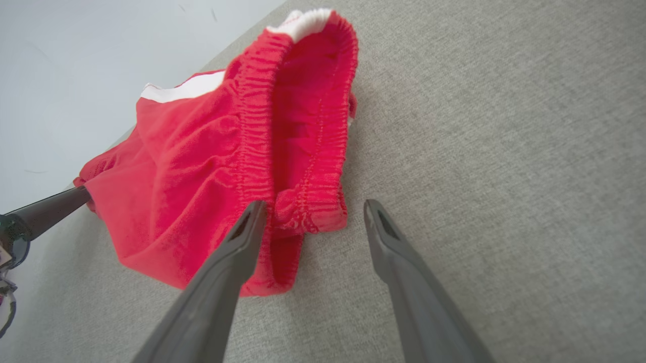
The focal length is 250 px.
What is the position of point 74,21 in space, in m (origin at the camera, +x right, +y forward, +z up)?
(-0.390, 0.365, 0.251)

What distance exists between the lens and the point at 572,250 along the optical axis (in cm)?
8.1

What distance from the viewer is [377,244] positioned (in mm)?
82

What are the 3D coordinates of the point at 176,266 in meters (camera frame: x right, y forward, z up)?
(-0.068, 0.116, -0.041)

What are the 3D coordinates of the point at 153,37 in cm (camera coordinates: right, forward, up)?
(-28.9, 41.3, 24.5)

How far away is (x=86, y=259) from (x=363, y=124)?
271 mm

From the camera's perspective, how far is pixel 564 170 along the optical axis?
9.0 cm

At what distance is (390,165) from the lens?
119 mm

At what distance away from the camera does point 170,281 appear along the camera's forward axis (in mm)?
121

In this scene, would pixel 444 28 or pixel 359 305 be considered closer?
pixel 359 305

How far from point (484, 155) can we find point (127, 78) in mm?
586

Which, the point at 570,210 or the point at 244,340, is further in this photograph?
the point at 244,340

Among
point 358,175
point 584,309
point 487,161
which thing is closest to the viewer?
point 584,309

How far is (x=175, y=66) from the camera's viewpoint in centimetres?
46.0

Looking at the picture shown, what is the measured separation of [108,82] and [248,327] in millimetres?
552

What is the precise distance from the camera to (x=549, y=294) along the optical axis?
8.0cm

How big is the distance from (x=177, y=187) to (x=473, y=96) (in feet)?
0.488

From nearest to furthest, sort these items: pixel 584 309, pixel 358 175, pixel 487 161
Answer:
pixel 584 309 < pixel 487 161 < pixel 358 175

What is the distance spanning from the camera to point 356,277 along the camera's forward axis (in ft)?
0.353

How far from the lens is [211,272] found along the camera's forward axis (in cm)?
6.9

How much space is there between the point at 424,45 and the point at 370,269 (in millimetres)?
127

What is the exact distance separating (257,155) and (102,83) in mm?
539

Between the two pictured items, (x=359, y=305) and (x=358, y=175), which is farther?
(x=358, y=175)
